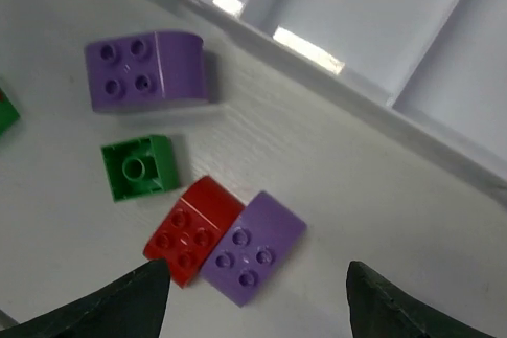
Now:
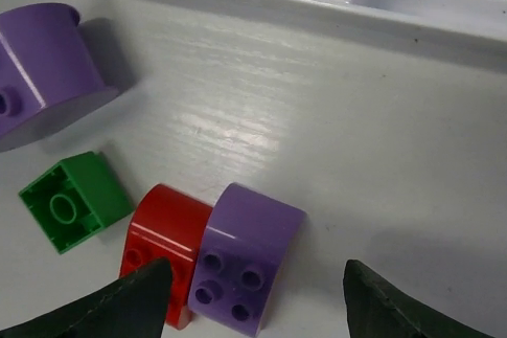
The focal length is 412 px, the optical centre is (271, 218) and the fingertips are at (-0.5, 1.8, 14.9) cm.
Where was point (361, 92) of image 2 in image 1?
[368, 159]
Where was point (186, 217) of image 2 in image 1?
[222, 205]
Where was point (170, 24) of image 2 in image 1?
[260, 74]
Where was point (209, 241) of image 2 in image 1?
[239, 225]
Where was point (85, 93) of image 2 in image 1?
[190, 97]
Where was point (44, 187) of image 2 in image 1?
[122, 149]
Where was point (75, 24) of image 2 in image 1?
[196, 50]
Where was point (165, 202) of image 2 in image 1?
[210, 190]
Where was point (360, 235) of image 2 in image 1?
[339, 249]
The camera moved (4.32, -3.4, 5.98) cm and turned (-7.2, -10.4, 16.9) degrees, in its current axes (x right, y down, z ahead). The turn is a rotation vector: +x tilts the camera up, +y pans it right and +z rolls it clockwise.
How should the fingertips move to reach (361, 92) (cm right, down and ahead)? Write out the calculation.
In image 1: (368, 159)
Lens distortion: small
Corrected for the turn = (368, 159) rotated by (7.2, 10.4, -16.9) degrees = (423, 60)
Parallax in x = 423 - 361 = 62 px
Pixels from centre = 423 - 271 = 152 px
Depth = (focal length * move right - pixels from centre * move ahead) / parallax = (412 * 4.32 - 152 * 5.98) / 62 = (1779.84 - 908.96) / 62 = 870.88 / 62 = 14.0 cm
Right of the camera = (x - centre x) * depth / focal length = (361 - 271) * 14.0 / 412 = 3.1 cm
Down from the camera = (y - centre y) * depth / focal length = (92 - 218) * 14.0 / 412 = -4.3 cm
Offset = (right, down, depth) - fingertips = (3.1, -4.3, 14.0) - (-0.5, 1.8, 14.9) = (3.6, -6.1, -0.9) cm
Between the fingers? no
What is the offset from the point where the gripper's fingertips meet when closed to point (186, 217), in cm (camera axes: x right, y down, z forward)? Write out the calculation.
In image 1: (222, 205)
Lens distortion: small
Corrected for the turn = (222, 205) rotated by (7.2, 10.4, -16.9) degrees = (287, 157)
Parallax in x = 287 - 186 = 101 px
Pixels from centre = 287 - 271 = 16 px
Depth = (focal length * move right - pixels from centre * move ahead) / parallax = (412 * 4.32 - 16 * 5.98) / 101 = (1779.84 - 95.68) / 101 = 1684.16 / 101 = 16.7 cm
Right of the camera = (x - centre x) * depth / focal length = (186 - 271) * 16.7 / 412 = -3.4 cm
Down from the camera = (y - centre y) * depth / focal length = (217 - 218) * 16.7 / 412 = 0.0 cm
Offset = (right, down, depth) - fingertips = (-3.4, 0.0, 16.7) - (-0.5, 1.8, 14.9) = (-2.9, -1.8, 1.8) cm
Between the fingers? no
